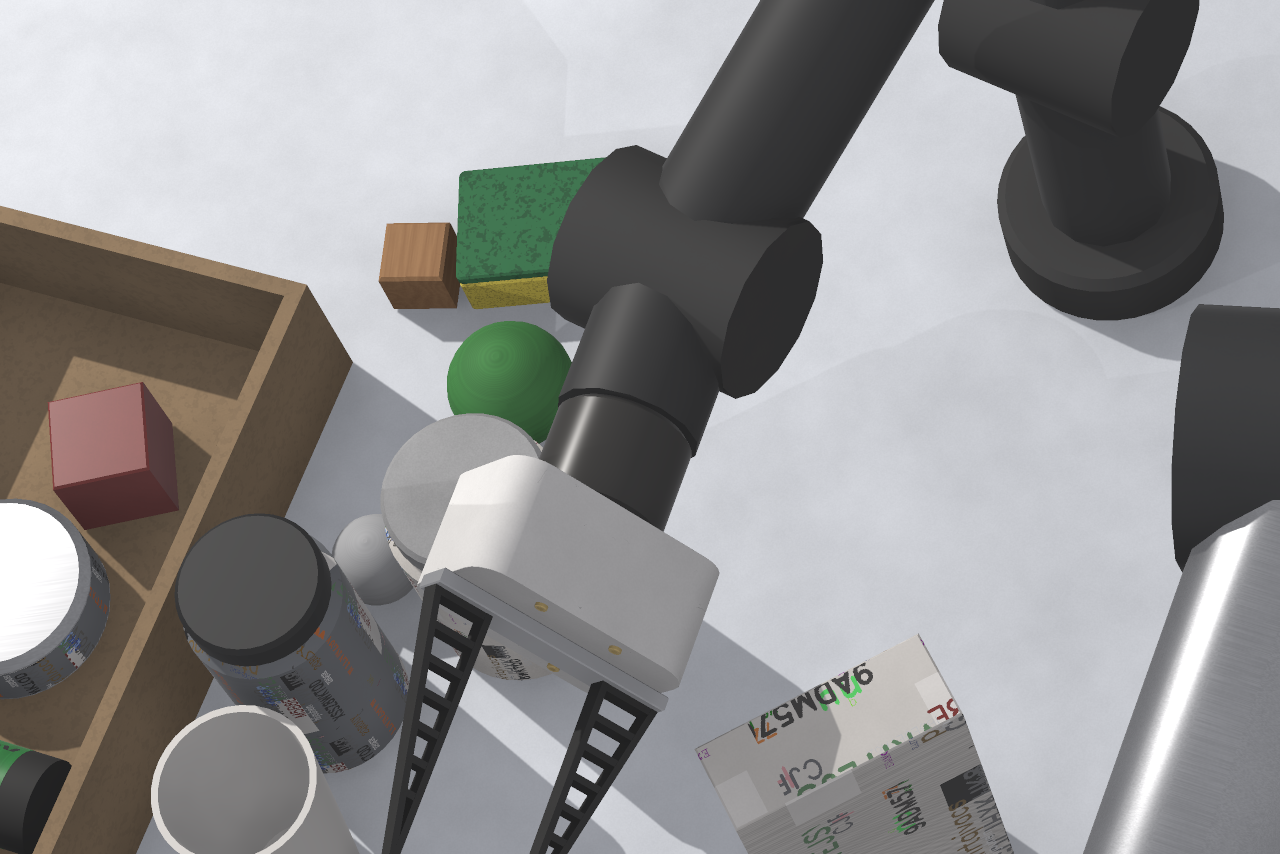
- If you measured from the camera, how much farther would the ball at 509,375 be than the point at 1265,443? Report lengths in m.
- 0.60 metres
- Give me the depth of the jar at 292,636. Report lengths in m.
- 1.63 metres
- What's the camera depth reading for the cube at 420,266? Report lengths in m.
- 1.81 metres
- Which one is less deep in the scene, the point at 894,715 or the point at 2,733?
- the point at 894,715
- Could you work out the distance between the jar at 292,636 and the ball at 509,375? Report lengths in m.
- 0.18 metres
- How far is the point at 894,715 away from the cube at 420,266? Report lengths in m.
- 0.42 metres
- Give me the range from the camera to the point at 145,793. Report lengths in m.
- 1.74 metres
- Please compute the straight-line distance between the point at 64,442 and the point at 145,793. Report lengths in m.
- 0.16 metres
